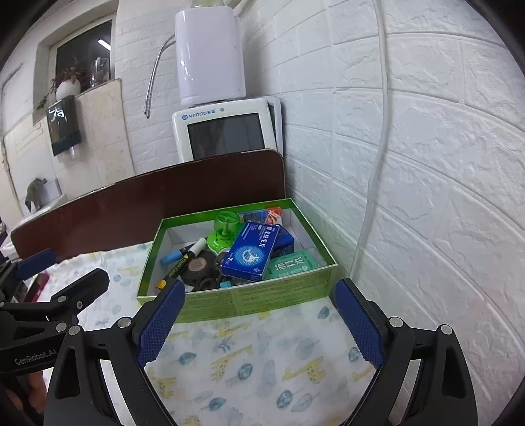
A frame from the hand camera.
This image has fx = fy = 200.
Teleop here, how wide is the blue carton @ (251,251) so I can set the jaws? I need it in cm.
5.7 cm
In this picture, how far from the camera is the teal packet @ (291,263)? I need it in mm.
278 mm
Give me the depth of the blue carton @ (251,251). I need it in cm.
27.8 cm
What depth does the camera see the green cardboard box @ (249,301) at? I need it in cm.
25.6 cm
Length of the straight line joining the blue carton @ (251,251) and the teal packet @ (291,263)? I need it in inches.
2.3 in
